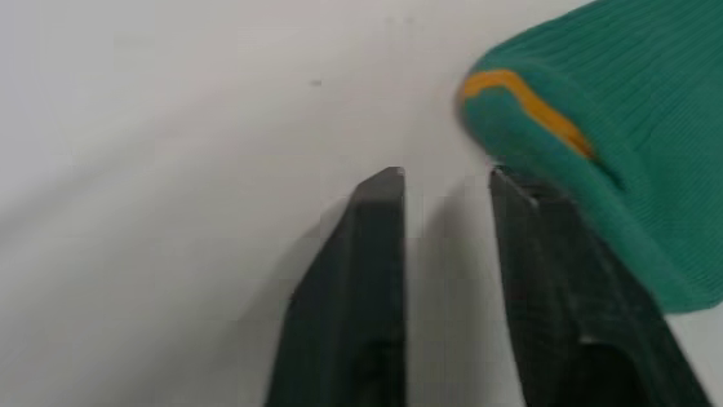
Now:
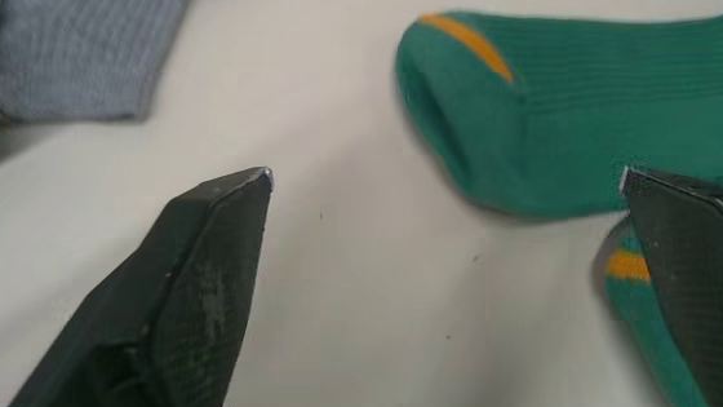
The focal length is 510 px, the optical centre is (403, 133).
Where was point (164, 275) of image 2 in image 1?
on the gripper
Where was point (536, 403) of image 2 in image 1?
hidden
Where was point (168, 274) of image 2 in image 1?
on the gripper
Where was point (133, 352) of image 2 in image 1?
on the gripper
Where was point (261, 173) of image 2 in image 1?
on the gripper
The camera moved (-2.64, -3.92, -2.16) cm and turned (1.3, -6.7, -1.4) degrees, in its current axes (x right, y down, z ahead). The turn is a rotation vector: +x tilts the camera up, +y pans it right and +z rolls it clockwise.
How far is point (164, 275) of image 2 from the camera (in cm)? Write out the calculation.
Match in image 1: it moves with the camera, so can't triangulate
Depth by eye ≈ 6.0 cm
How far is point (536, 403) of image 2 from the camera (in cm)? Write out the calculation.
Match in image 1: hidden, so can't triangulate
Depth by eye ≈ 13.0 cm
